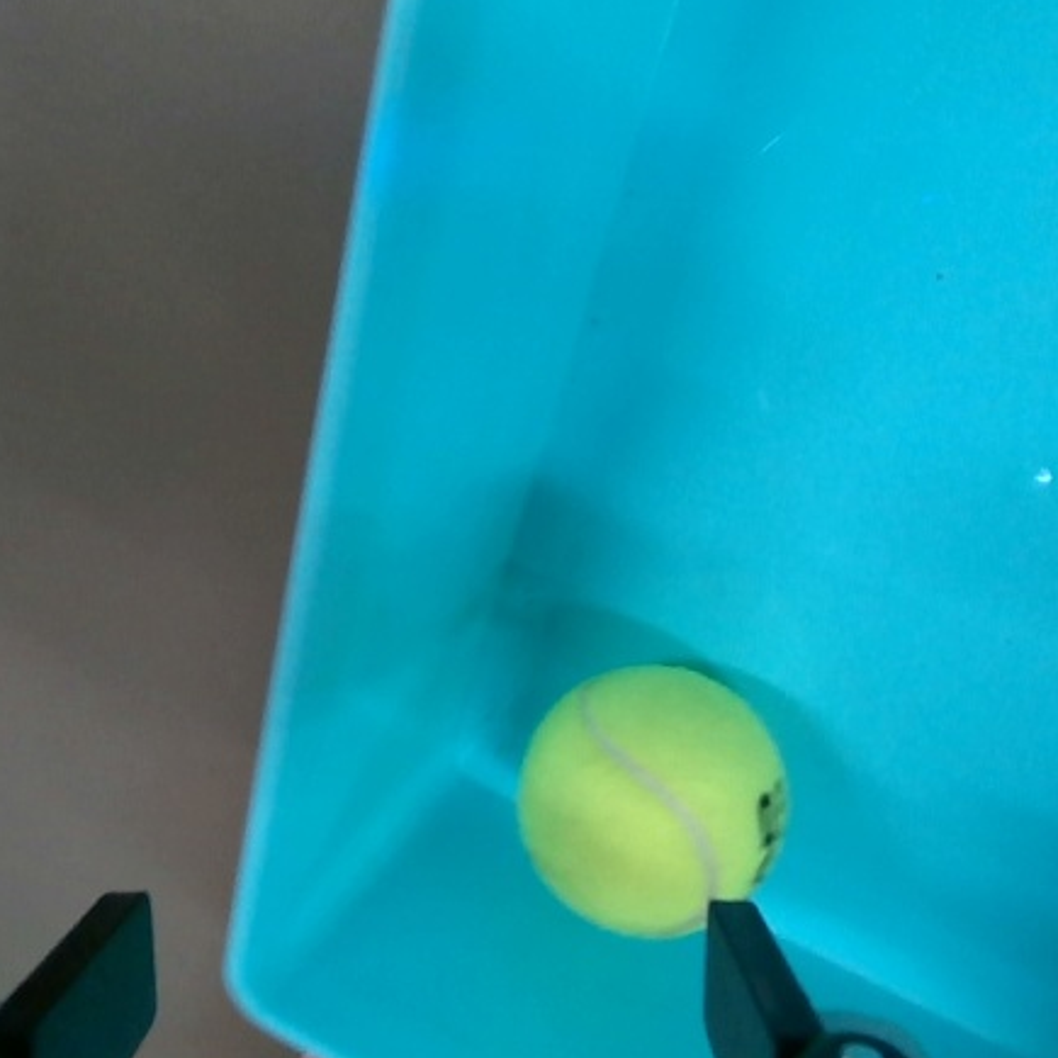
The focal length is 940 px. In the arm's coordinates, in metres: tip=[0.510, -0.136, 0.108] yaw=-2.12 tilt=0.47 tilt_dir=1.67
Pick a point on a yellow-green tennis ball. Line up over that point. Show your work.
Yellow-green tennis ball: at (653, 774)
Spot straight below the gripper: (553, 735)
Gap right in the picture ≈ 0.026 m
Gap up in the picture ≈ 0.002 m
Picture right, in the arm's axes = (cos(yaw), sin(yaw)) = (cos(-2.12), sin(-2.12)) = (-0.522, -0.853)
Picture up, in the arm's axes = (-sin(yaw), cos(yaw)) = (0.853, -0.522)
Move = gap right × picture right + gap up × picture up = 0.026 × (-0.522, -0.853) + 0.002 × (0.853, -0.522) = (-0.012, -0.023) m
Goal = tip + move = (0.510, -0.136) + (-0.012, -0.023) = (0.498, -0.159) m
Length of the move = √((-0.012)² + (-0.023)²) = 0.026 m
Already lined up (within 0.02 m)? 0.026 ≥ 0.02, so no
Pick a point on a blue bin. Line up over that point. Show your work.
Blue bin: at (803, 344)
Spot straight below the gripper: (553, 735)
Gap right in the picture ≈ 0.043 m
Gap up in the picture ≈ 0.085 m
Picture right, in the arm's axes = (cos(yaw), sin(yaw)) = (cos(-2.12), sin(-2.12)) = (-0.522, -0.853)
Picture up, in the arm's axes = (-sin(yaw), cos(yaw)) = (0.853, -0.522)
Move = gap right × picture right + gap up × picture up = 0.043 × (-0.522, -0.853) + 0.085 × (0.853, -0.522) = (0.050, -0.081) m
Goal = tip + move = (0.510, -0.136) + (0.050, -0.081) = (0.560, -0.217) m
Length of the move = √(0.050² + (-0.081)²) = 0.095 m
Already lined up (within 0.02 m)? 0.095 ≥ 0.02, so no
